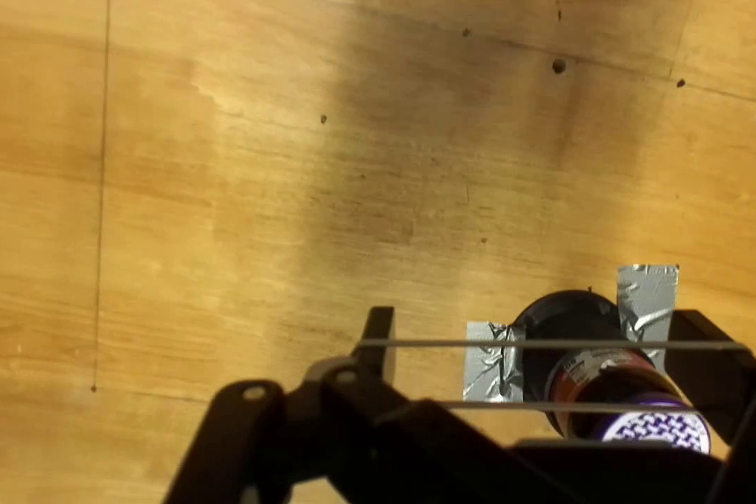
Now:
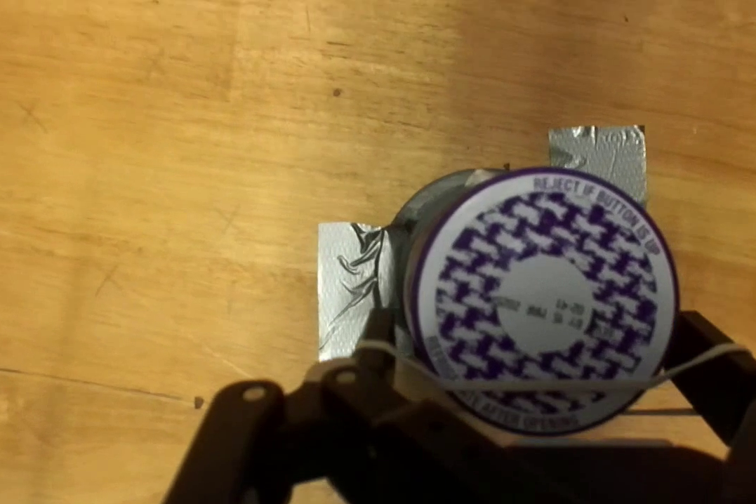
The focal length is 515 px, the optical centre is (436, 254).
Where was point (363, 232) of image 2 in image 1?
[496, 328]
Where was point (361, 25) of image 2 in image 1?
[502, 196]
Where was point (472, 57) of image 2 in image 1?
[574, 219]
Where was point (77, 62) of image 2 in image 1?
[308, 216]
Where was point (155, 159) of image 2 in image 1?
[361, 281]
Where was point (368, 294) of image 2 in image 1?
[495, 365]
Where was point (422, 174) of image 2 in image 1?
[535, 292]
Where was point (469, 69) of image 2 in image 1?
[571, 226]
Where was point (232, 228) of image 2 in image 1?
[410, 325]
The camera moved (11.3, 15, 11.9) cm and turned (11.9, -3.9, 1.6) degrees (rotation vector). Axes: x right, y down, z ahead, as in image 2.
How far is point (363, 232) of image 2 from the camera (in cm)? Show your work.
In image 1: (496, 328)
Lens distortion: small
Corrected for the turn = (496, 328) rotated by (-11.9, 3.9, -1.6) degrees = (540, 441)
Shift in y = 441 - 232 = 209 px
Pixels from centre = 441 - 254 = 187 px
Depth = (focal length × move down - pixels from centre × move ahead) / shift = (515 × 15 - 187 × 11.9) / 209 = (7725 - 2225.3) / 209 = 5499.7 / 209 = 26.3 cm
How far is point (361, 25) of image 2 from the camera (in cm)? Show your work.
In image 1: (502, 196)
Lens distortion: small
Corrected for the turn = (502, 196) rotated by (-11.9, 3.9, -1.6) degrees = (538, 301)
Shift in y = 301 - 25 = 276 px
Pixels from centre = 301 - 254 = 47 px
Depth = (focal length × move down - pixels from centre × move ahead) / shift = (515 × 15 - 47 × 11.9) / 276 = (7725 - 559.3) / 276 = 7165.7 / 276 = 26.0 cm
